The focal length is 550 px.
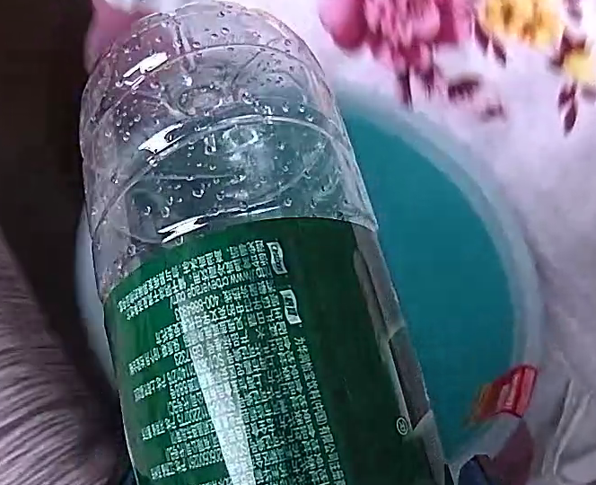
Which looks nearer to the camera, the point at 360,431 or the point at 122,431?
the point at 360,431

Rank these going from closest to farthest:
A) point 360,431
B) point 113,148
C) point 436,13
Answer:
point 360,431, point 113,148, point 436,13

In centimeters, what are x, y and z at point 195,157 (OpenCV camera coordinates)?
(-2.1, -1.7, 10.9)

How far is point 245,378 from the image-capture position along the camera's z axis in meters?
0.089

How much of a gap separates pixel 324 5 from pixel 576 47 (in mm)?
172

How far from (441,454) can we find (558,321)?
0.982ft

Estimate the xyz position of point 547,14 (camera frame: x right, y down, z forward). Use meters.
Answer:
(0.136, -0.131, 0.267)

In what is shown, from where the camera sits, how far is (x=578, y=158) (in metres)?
0.291

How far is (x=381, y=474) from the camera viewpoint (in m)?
0.085

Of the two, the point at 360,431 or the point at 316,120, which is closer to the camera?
the point at 360,431

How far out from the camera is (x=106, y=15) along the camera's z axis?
52.0 centimetres

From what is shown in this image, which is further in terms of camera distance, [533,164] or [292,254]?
[533,164]

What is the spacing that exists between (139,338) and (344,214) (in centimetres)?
4.6

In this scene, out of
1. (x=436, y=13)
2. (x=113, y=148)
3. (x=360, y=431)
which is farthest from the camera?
(x=436, y=13)

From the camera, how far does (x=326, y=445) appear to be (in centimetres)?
8.5

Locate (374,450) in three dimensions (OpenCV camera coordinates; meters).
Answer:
(0.013, 0.034, 0.086)

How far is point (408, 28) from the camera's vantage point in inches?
12.74

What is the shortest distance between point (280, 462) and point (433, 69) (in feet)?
0.968

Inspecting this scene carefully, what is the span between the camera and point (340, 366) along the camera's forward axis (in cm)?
9.1

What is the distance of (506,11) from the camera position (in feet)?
0.921

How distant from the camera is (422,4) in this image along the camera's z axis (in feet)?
1.016

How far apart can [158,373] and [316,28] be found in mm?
331

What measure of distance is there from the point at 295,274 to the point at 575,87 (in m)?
0.255
